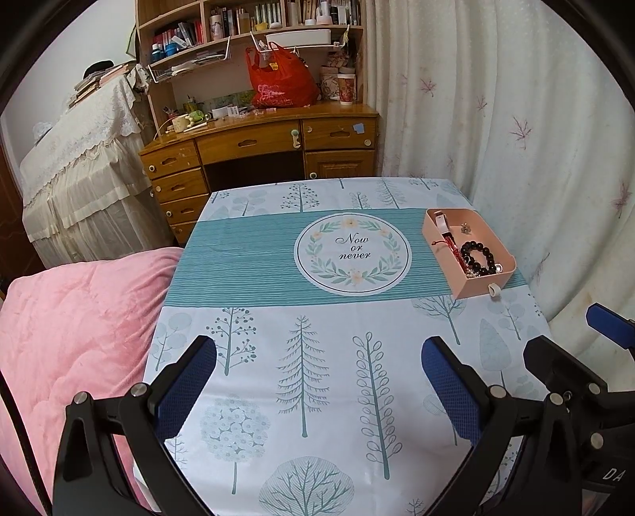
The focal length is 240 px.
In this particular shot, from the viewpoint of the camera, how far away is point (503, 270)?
34.3cm

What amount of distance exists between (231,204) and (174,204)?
2.772ft

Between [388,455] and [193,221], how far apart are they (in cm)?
136.7

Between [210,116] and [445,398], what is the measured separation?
1.506 meters

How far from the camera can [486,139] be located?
410mm

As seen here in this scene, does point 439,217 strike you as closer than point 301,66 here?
Yes

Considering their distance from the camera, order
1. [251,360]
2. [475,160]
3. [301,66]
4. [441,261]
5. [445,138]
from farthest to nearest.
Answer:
[301,66]
[445,138]
[475,160]
[441,261]
[251,360]

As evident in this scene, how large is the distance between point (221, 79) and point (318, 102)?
2.159 feet

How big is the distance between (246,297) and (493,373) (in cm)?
37.7

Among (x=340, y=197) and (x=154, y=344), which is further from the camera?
(x=340, y=197)

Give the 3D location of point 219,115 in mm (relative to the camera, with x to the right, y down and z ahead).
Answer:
(-514, -816, 1035)

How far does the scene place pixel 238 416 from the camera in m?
0.241

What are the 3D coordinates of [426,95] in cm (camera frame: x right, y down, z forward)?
(34.4, -54.1, 56.0)

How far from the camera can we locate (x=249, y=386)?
267mm

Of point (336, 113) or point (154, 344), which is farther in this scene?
point (336, 113)

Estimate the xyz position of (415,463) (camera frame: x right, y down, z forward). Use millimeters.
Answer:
(110, 214, 189)

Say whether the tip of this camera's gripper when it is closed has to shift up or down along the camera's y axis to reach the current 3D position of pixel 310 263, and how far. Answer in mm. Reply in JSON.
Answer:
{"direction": "up", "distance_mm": 45}

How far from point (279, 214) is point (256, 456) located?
0.434 m

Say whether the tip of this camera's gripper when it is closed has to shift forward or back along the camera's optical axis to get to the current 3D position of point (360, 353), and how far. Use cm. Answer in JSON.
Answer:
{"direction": "forward", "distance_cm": 15.9}

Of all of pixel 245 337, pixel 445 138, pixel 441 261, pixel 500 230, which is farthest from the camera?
pixel 445 138

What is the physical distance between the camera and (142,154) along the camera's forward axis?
2.919 ft

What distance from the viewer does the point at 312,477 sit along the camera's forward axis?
0.191 m

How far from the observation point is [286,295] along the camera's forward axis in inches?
14.07

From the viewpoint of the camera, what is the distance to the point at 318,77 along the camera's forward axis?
1.106 metres

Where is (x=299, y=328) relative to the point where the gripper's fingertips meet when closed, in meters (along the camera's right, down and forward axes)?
(-0.022, 0.044, 0.190)

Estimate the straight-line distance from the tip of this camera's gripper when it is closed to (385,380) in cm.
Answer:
18.5

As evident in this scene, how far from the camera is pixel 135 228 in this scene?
1066mm
